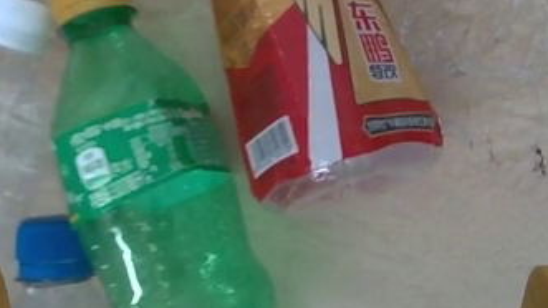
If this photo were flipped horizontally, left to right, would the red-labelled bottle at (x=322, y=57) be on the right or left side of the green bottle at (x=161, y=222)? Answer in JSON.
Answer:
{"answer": "left"}
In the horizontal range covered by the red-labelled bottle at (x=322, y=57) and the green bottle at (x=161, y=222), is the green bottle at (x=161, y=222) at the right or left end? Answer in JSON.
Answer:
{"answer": "left"}
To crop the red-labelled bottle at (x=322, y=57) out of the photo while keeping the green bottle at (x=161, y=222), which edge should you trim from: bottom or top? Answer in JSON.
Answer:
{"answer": "top"}
